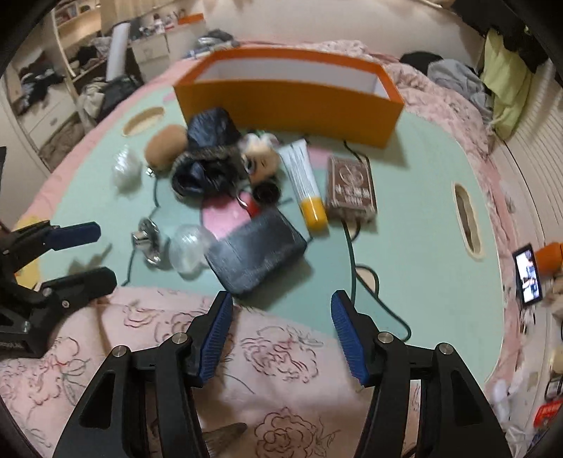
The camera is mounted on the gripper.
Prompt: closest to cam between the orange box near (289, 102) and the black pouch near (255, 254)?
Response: the black pouch

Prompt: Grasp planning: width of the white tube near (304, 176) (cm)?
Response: roughly 1.8 centimetres

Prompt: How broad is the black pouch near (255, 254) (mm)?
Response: roughly 38 millimetres

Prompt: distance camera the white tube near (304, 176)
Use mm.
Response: roughly 170 millimetres

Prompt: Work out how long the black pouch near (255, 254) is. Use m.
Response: roughly 0.057 metres

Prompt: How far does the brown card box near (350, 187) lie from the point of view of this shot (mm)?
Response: roughly 161 millimetres

